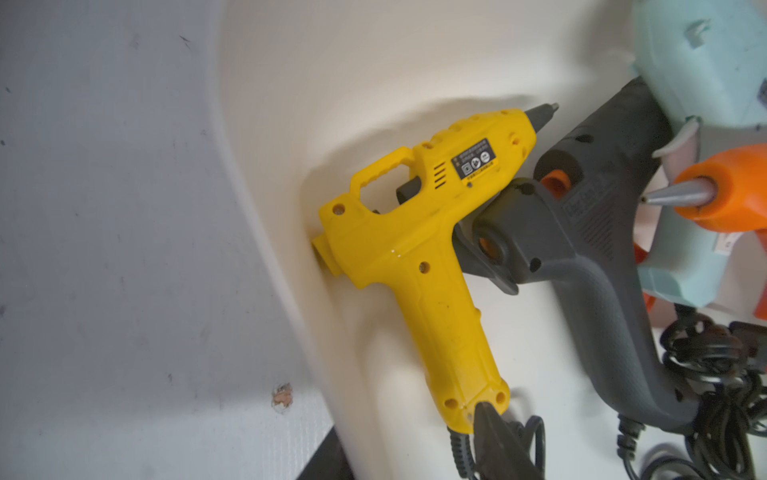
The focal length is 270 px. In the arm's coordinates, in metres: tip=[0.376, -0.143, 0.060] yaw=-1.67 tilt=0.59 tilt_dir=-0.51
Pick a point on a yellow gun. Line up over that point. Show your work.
Yellow gun: at (392, 249)
Going straight down, the gripper lands at: (372, 359)
Offset right in the picture: about 0.001 m
Offset up in the picture: about 0.049 m
Picture right, in the arm's axes = (cos(yaw), sin(yaw)) = (cos(-1.67), sin(-1.67)) = (-0.099, -0.995)
Picture up, in the arm's axes = (-sin(yaw), cos(yaw)) = (0.995, -0.099)
Move = offset right * picture right + offset up * picture up = 0.001 * (-0.099, -0.995) + 0.049 * (0.995, -0.099) = (0.049, -0.006) m
Goal = tip + move = (0.376, -0.143) + (0.049, -0.006) = (0.425, -0.149) m
Length of the move = sqrt(0.049^2 + (-0.006)^2) = 0.049 m
Lined up before moving (within 0.02 m)? 0.049 >= 0.02, so no
